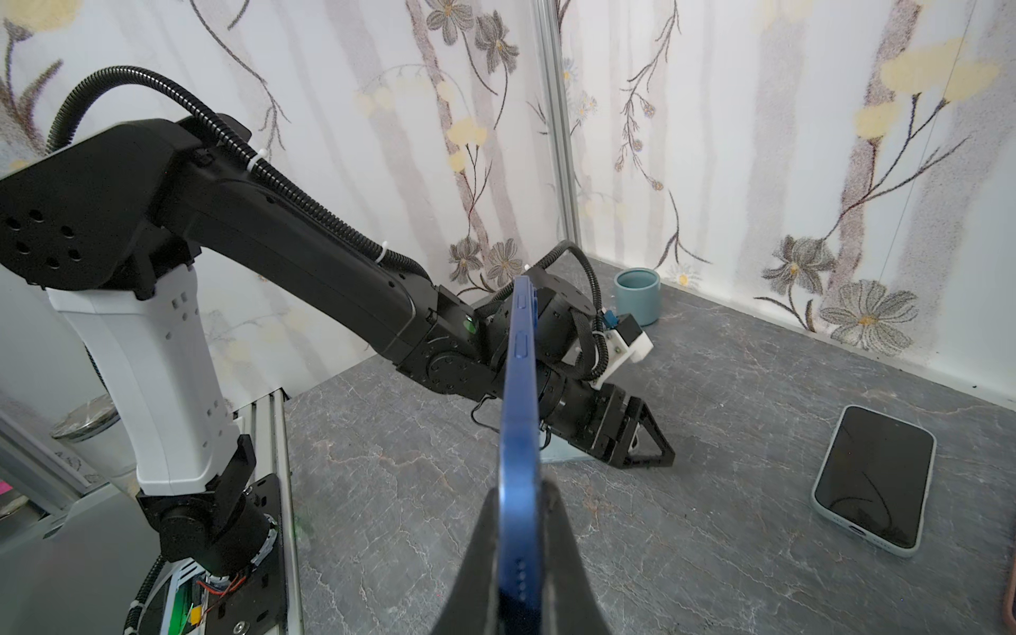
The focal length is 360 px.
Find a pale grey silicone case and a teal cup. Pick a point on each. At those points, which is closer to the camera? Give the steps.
Pale grey silicone case: at (834, 517), depth ≈ 33.6 cm
Teal cup: at (636, 283), depth ≈ 64.4 cm
Depths: 33.6 < 64.4
Closer to the camera: pale grey silicone case
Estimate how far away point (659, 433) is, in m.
0.363
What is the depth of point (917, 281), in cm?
45.3
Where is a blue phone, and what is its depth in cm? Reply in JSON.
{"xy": [520, 532], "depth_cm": 6.6}
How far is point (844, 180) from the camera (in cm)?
47.5
